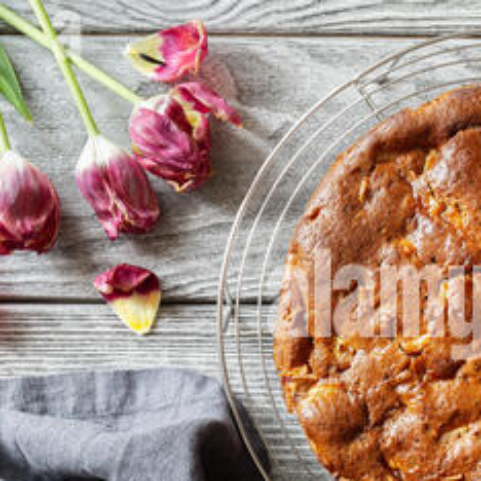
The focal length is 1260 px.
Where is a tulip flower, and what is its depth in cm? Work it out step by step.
Position in the image: (179, 134)
Edge pixels: (157, 175), (204, 85)
Size in pixels = √((204 - 157)² + (175 - 85)²) = 102 px
Physical size ≈ 5.3 cm
Depth = focal length · physical size / size in pixels = 1260 · 5.3 / 102 = 65.5 cm
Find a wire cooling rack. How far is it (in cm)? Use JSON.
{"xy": [268, 266], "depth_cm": 67.4}
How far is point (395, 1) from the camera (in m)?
0.679
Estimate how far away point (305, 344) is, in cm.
60.6
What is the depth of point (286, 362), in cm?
60.8
